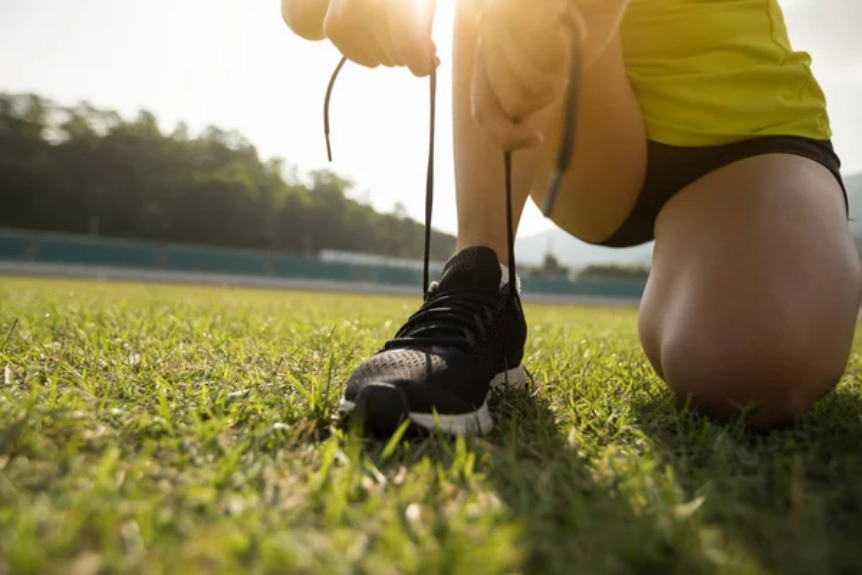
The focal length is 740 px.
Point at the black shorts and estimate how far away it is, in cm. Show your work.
Pixel: (697, 167)
Edge pixels: (602, 242), (829, 141)
Span in pixels = √((829 - 602)² + (242 - 141)²) = 248 px
Physical span ≈ 25.0 cm
Distance from the camera = focal length · physical span / span in pixels = 740 · 25.0 / 248 = 74.6 cm
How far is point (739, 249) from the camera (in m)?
0.646
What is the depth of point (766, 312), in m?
0.612
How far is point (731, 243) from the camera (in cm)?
65.3
